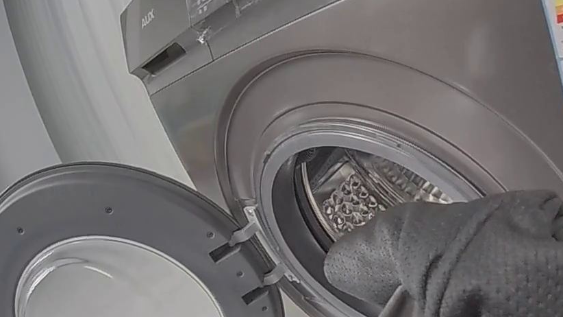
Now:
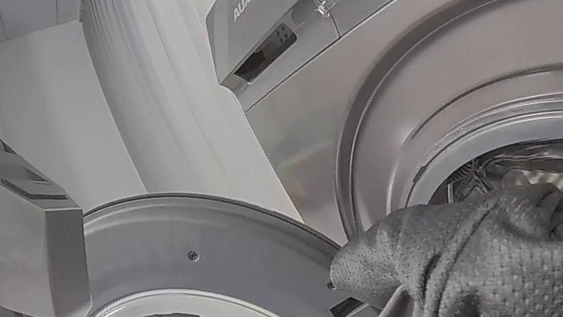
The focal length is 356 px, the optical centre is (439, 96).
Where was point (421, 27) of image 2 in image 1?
[262, 65]
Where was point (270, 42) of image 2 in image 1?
[167, 51]
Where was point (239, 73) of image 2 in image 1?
[145, 68]
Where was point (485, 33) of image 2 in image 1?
[300, 75]
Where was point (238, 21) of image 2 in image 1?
[145, 29]
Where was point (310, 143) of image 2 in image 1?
[197, 129]
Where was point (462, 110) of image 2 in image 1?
[291, 120]
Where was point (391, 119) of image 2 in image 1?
[249, 120]
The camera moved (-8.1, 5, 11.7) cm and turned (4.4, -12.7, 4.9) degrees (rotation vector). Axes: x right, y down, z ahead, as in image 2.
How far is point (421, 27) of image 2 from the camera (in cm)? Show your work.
Match in image 1: (262, 65)
Lens distortion: too large to triangulate
Estimated depth ~ 22.0 cm
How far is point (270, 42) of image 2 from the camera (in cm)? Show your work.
Match in image 1: (167, 51)
Lens distortion: too large to triangulate
Estimated depth ~ 29.7 cm
